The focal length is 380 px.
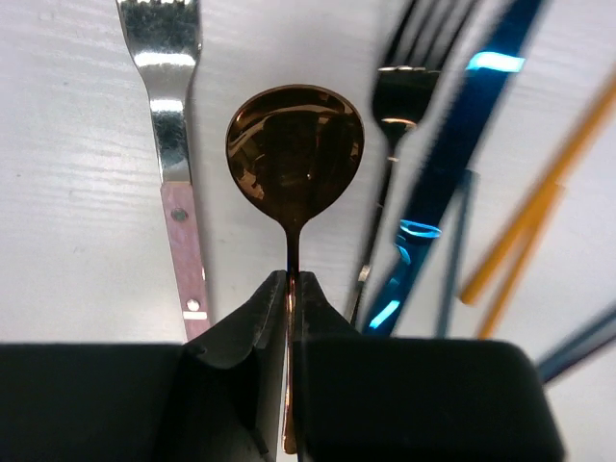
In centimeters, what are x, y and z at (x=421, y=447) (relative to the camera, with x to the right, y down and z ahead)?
(0.9, 1.6, 2.8)

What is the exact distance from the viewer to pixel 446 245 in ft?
0.57

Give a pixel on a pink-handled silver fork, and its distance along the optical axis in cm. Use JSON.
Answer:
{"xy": [178, 192], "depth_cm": 14.1}

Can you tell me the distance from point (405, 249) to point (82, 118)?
0.14 meters

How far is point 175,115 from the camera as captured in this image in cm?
12.9

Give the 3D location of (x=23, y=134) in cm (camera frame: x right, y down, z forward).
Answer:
(-9.8, -3.6, 13.0)

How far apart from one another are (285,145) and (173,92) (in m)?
0.04

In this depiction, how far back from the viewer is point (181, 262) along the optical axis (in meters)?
0.16

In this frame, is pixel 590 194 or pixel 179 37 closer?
pixel 179 37

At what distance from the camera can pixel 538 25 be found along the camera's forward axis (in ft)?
0.42

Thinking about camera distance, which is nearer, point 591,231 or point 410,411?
point 410,411

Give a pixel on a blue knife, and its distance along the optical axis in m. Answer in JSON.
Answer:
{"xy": [452, 173], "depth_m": 0.152}

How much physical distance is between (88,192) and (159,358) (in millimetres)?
128

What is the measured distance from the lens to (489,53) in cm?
13.0

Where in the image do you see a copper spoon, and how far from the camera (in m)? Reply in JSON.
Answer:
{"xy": [294, 144], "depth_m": 0.122}

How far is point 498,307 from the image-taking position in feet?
0.65

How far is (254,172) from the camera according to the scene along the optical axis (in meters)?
0.13

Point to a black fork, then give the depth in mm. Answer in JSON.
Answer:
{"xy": [395, 106], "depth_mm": 136}

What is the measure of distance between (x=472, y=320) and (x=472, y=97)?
0.12 m

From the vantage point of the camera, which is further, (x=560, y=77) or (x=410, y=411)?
(x=560, y=77)

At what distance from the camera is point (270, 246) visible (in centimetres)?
16.5
